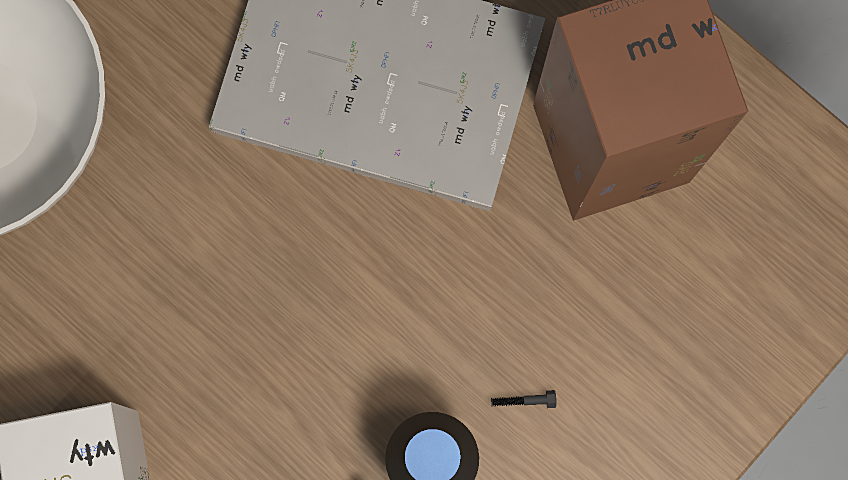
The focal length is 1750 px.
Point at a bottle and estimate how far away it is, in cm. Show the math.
Position in the image: (432, 449)
Endpoints: (387, 446), (477, 446)
Size in the image = 477 - 387 = 90 px
Actual size ≈ 5.0 cm
Depth = focal length · actual size / size in the image = 1750 · 5.0 / 90 = 97.2 cm
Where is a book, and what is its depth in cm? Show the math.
Position in the image: (383, 88)
Endpoints: (237, 35), (517, 114)
Size in the image = √((517 - 237)² + (114 - 35)²) = 291 px
Actual size ≈ 18.1 cm
Depth = focal length · actual size / size in the image = 1750 · 18.1 / 291 = 108.8 cm
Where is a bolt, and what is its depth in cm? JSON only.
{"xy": [528, 400], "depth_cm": 106.2}
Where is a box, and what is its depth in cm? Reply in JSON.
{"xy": [634, 99], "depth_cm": 89.0}
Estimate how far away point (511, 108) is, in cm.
107.9
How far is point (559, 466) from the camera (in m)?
1.06
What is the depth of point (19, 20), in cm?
108.7
